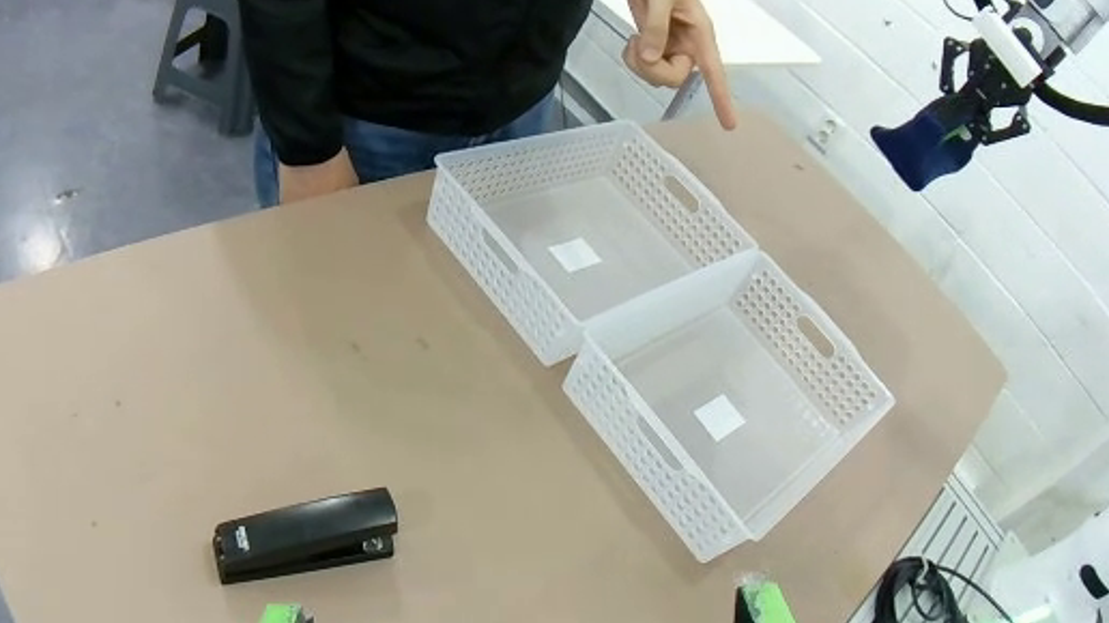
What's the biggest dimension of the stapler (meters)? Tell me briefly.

Best guess, 0.116 m.

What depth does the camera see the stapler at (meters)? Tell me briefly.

0.465 m.

